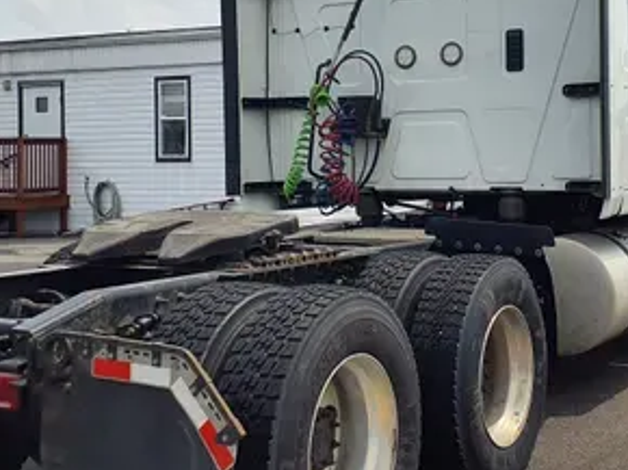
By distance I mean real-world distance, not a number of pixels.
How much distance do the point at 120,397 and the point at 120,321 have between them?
0.59 metres

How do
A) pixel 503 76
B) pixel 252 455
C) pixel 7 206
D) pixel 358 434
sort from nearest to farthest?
pixel 252 455
pixel 358 434
pixel 503 76
pixel 7 206

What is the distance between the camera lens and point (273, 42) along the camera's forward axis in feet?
25.7

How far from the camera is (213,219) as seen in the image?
19.2 feet

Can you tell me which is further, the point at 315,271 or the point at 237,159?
the point at 237,159

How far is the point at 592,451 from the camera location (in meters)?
6.46

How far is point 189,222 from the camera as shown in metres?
5.78

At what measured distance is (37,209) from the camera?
77.1 feet

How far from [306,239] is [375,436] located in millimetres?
2003

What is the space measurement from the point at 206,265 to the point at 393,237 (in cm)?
153

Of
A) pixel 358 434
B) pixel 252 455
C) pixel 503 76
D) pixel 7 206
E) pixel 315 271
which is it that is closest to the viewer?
pixel 252 455

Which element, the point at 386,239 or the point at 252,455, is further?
the point at 386,239

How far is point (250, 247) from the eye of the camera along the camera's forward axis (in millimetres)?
5542

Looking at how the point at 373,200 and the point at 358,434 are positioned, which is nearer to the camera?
the point at 358,434

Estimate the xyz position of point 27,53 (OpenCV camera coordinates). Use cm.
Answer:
(-570, -363, 2409)

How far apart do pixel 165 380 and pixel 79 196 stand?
67.1ft

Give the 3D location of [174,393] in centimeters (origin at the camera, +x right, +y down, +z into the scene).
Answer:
(-43, 48, 377)

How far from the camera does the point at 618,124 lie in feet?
22.5

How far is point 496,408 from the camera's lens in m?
5.95

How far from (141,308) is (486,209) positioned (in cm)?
345

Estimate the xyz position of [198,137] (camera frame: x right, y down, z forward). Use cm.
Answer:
(-214, -182, 2247)

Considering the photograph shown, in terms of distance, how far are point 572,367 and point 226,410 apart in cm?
547

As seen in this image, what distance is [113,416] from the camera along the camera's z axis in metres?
3.89
